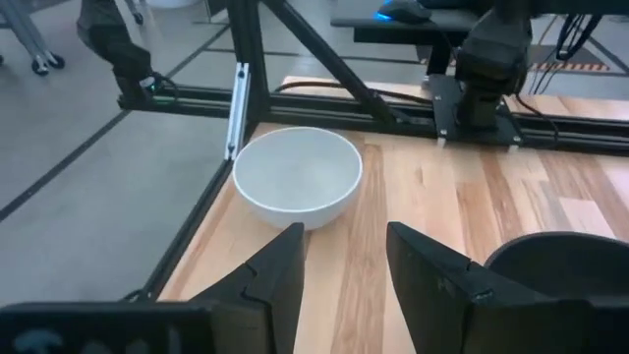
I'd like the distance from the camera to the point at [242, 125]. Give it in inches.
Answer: 19.7 inches
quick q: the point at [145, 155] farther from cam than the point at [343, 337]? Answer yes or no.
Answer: Yes
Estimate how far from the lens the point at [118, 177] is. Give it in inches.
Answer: 67.3 inches
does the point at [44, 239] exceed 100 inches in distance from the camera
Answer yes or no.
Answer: No
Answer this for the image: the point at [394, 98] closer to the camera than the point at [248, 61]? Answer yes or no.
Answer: No
